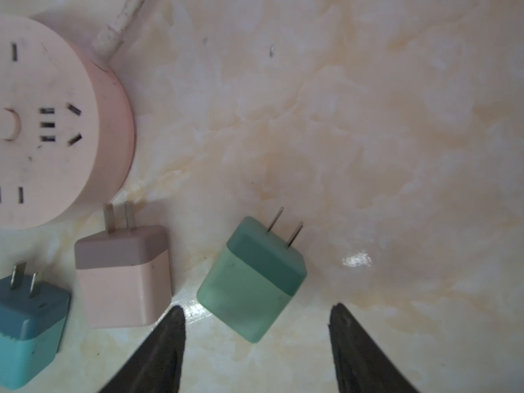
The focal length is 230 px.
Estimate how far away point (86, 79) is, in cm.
11.1
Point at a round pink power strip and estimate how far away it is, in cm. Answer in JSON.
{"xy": [32, 122], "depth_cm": 11.4}
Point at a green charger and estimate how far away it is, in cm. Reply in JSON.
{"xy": [256, 276], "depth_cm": 11.3}
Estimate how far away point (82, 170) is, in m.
0.114
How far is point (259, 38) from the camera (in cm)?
13.1
